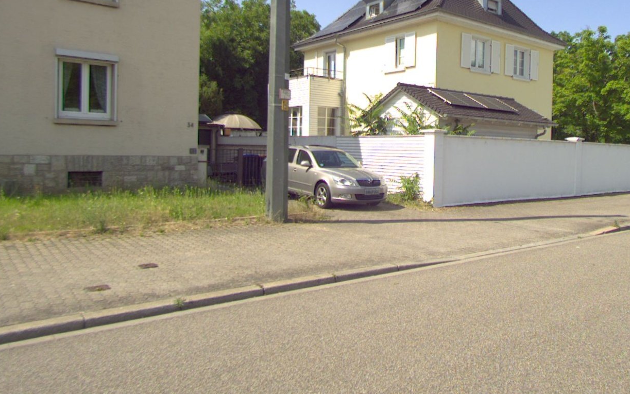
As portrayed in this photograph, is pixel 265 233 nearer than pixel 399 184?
Yes

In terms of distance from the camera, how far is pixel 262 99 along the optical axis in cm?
3836

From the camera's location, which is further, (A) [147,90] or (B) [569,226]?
(A) [147,90]

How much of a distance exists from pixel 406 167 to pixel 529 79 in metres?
13.6

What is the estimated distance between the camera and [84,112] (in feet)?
45.7

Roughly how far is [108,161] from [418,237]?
9004mm

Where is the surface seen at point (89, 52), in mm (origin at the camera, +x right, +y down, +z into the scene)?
(-5668, -3547, 13537)

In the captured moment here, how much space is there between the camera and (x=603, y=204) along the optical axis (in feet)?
45.5

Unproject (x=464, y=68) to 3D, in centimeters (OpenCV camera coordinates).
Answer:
(655, -541, 2149)

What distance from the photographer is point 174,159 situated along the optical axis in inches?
595

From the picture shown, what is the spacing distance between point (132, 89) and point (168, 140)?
162 centimetres

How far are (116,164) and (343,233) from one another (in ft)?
25.7

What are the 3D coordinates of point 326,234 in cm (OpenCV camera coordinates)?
(22, 63, 907)

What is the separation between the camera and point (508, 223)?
10804 millimetres

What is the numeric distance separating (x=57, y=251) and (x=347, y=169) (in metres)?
6.90

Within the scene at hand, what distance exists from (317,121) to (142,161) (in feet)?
39.6

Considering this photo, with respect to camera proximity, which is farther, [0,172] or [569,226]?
[0,172]

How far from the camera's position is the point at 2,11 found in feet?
41.3

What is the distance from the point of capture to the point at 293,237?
8609mm

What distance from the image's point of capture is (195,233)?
348 inches

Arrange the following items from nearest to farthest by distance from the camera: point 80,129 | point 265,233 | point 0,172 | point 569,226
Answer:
point 265,233
point 569,226
point 0,172
point 80,129

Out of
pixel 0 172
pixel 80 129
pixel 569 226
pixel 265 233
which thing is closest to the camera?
pixel 265 233

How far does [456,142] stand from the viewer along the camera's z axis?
13633 millimetres
